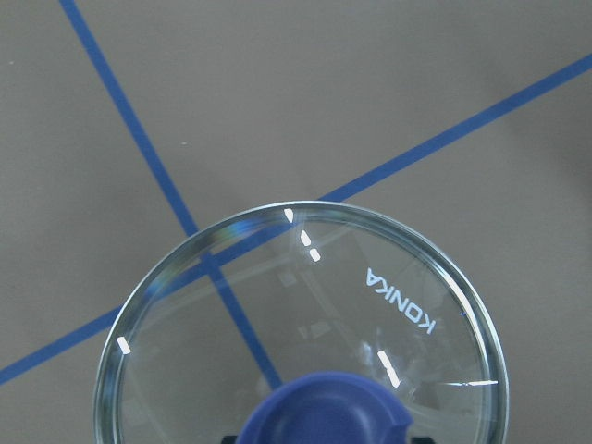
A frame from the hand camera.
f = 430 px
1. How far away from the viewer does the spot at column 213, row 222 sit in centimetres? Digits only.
32.7
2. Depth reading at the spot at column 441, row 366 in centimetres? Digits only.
23.7
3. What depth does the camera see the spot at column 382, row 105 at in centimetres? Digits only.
32.7
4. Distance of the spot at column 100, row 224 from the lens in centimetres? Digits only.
32.7
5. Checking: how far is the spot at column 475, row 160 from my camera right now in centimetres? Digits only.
32.7
